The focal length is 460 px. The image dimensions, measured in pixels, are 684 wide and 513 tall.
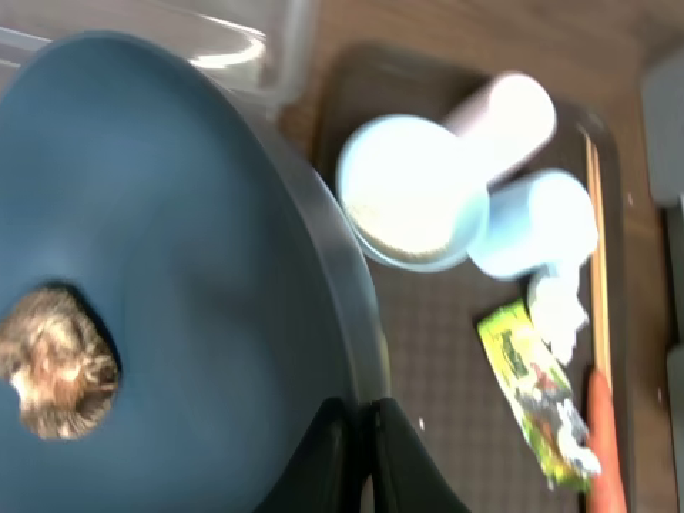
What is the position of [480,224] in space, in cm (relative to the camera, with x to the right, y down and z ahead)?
(10.6, -2.4, 34.7)

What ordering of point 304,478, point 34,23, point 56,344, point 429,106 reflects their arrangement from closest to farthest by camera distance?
point 304,478, point 56,344, point 34,23, point 429,106

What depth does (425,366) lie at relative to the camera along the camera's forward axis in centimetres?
36.2

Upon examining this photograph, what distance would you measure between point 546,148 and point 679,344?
0.229 metres

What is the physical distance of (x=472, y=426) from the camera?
36.0 centimetres

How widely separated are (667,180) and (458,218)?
0.256 m

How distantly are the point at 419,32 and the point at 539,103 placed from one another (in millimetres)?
156

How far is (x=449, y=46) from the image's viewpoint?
0.445 m

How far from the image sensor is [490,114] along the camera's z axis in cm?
33.6

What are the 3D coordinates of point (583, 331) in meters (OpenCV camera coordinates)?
(0.216, 0.067, 0.402)

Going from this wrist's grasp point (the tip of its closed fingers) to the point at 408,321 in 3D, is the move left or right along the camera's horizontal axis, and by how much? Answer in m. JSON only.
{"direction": "right", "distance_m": 0.050}

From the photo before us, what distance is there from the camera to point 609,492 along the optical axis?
34.8 cm

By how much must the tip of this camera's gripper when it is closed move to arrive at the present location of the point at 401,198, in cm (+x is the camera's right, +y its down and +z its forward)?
(4.6, -8.1, 28.3)

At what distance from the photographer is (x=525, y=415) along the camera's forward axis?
0.364m

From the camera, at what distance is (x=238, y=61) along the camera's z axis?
0.383 metres

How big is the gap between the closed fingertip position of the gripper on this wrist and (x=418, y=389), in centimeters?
27.6

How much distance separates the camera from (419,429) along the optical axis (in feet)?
1.145

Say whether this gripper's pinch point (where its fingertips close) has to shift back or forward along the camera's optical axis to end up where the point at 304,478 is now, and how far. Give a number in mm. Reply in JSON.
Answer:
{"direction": "back", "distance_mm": 33}

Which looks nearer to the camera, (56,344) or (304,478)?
(304,478)

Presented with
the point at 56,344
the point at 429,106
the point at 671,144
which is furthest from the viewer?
the point at 671,144

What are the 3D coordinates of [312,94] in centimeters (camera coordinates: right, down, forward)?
(-2.4, -13.7, 39.4)

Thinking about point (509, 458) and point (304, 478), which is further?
point (509, 458)

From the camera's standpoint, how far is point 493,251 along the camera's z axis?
0.367 metres

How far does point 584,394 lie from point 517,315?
93 mm

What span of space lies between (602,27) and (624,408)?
0.411m

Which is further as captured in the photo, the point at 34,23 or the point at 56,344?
the point at 34,23

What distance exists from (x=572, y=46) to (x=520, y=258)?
0.288 meters
